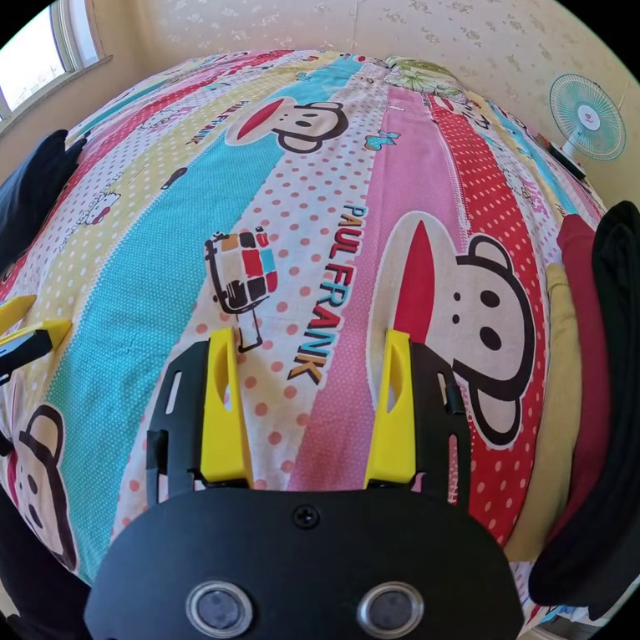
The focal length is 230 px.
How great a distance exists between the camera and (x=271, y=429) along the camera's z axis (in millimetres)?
182

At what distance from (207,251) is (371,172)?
0.903 feet

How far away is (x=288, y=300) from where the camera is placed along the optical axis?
0.772 feet

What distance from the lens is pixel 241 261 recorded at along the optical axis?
250 millimetres

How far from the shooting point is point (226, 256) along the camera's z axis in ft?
0.828

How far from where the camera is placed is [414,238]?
0.276 metres

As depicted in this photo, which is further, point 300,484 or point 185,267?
point 185,267

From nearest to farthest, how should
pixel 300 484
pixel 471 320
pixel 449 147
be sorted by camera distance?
pixel 300 484 → pixel 471 320 → pixel 449 147

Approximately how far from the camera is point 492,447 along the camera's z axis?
17.9 centimetres

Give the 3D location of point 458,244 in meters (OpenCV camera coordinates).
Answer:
(0.183, -0.102, 0.276)

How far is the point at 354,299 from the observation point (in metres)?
0.239

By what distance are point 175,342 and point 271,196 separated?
0.733 ft

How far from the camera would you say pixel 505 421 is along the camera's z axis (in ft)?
0.623

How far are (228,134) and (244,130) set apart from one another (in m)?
0.032

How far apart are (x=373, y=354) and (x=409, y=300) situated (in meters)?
0.074

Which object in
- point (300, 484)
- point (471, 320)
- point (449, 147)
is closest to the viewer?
point (300, 484)

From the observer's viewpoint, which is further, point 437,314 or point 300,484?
point 437,314

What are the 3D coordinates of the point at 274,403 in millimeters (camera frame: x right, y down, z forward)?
(-39, 71, 191)

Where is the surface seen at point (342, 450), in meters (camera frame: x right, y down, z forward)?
(0.020, 0.108, 0.177)

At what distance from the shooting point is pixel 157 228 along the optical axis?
261 mm

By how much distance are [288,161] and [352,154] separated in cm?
11.2

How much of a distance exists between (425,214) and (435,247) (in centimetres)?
6.1
